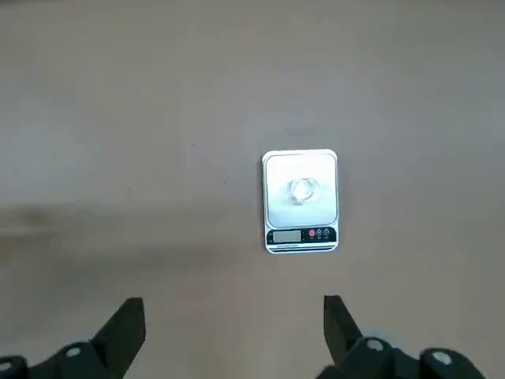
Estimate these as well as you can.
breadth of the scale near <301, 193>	5.6 in.
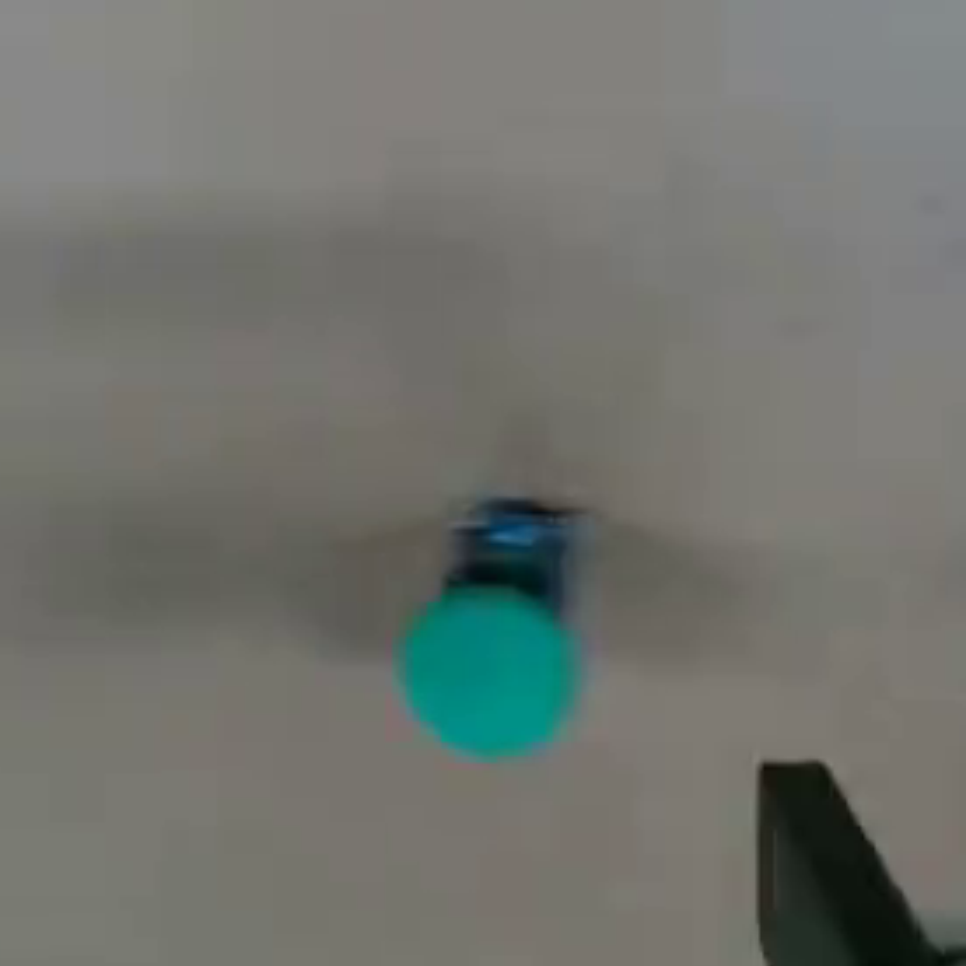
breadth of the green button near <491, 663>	1.5 in.
